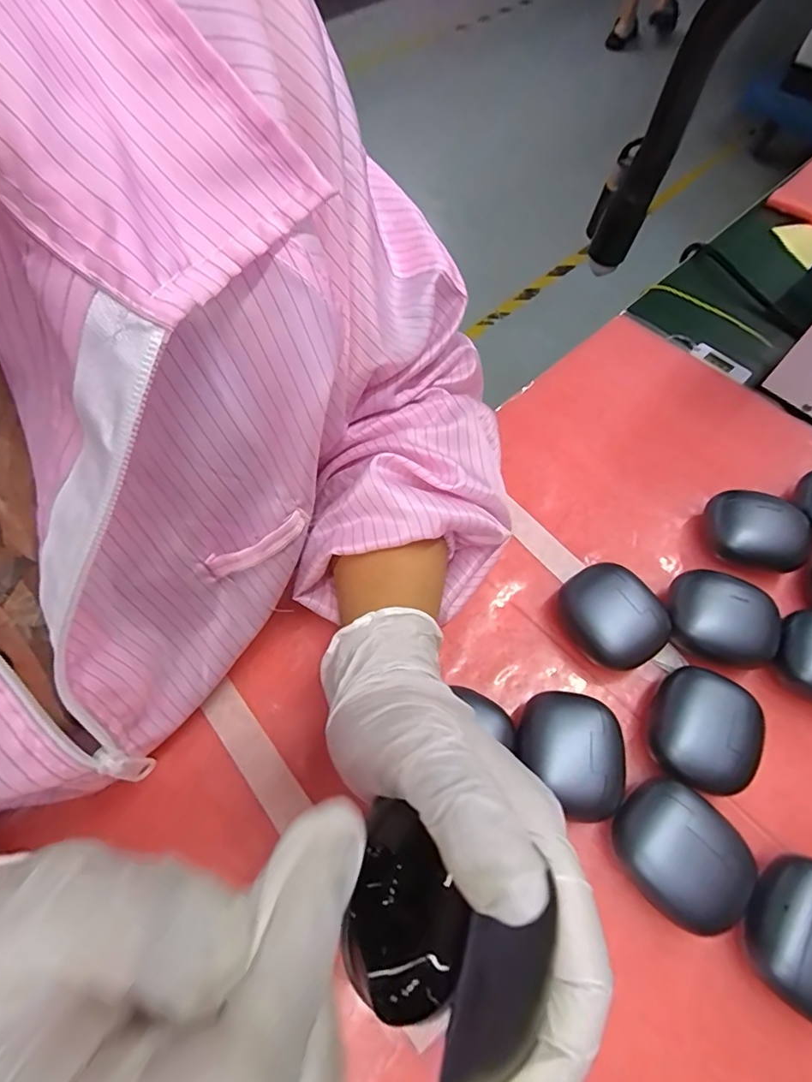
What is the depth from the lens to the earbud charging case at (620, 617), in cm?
28.3
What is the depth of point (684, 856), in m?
0.213
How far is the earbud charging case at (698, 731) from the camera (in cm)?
25.6
